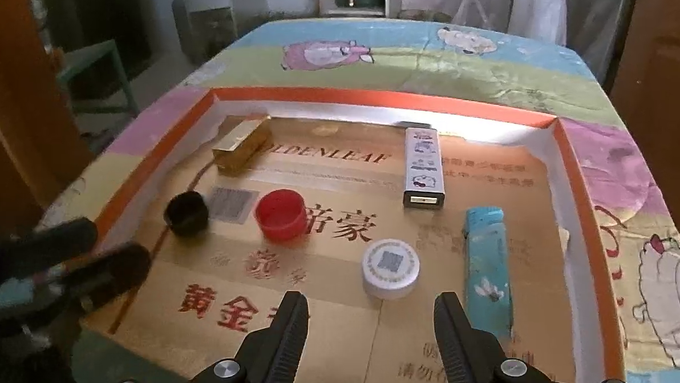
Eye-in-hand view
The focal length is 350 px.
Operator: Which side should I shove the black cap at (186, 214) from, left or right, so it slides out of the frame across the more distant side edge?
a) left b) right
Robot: a)
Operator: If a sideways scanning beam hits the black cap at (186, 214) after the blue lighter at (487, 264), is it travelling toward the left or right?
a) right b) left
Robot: b)
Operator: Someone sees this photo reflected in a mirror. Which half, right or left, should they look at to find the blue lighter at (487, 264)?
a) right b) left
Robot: b)
